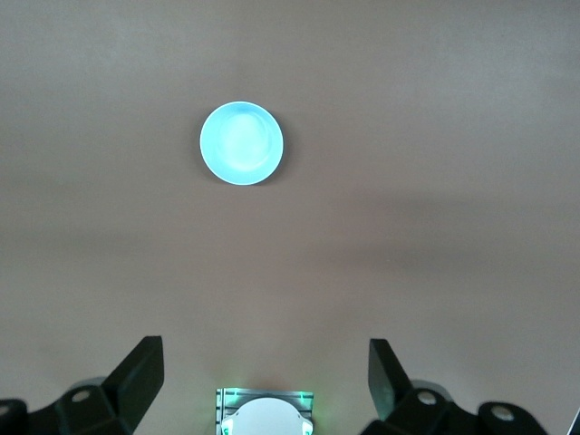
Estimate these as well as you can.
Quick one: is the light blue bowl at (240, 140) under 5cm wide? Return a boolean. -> False
